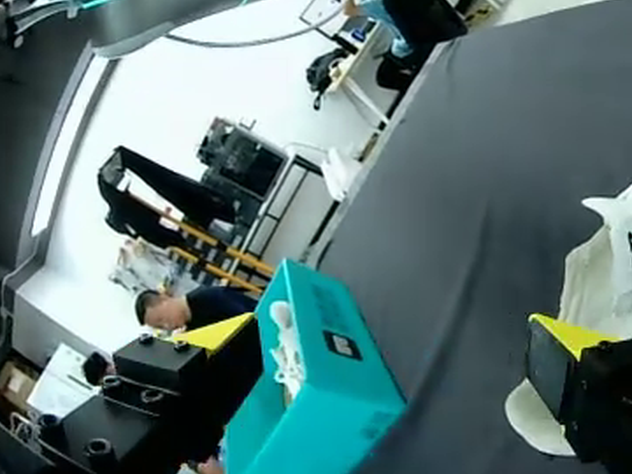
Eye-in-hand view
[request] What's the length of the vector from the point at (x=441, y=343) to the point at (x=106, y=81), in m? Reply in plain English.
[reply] The point at (x=441, y=343) and the point at (x=106, y=81) are 3.43 m apart.
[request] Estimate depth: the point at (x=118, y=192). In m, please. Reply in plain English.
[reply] Looking through the camera, the point at (x=118, y=192) is about 2.14 m away.
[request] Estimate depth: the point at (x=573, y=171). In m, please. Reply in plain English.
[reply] The point at (x=573, y=171) has a depth from the camera of 0.33 m.
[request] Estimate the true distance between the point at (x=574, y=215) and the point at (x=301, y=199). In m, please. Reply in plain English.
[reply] The real-world distance between the point at (x=574, y=215) and the point at (x=301, y=199) is approximately 3.02 m.
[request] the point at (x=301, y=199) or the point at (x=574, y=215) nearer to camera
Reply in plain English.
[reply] From the camera's viewpoint, the closer of the point at (x=301, y=199) and the point at (x=574, y=215) is the point at (x=574, y=215).
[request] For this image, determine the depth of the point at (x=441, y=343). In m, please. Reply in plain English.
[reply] The scene depth at the point at (x=441, y=343) is 0.43 m.
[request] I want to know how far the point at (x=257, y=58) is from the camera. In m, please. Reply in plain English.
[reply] In camera coordinates, the point at (x=257, y=58) has a depth of 2.84 m.
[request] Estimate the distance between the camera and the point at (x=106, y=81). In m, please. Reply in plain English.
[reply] Relative to the camera, the point at (x=106, y=81) sits at a depth of 2.75 m.
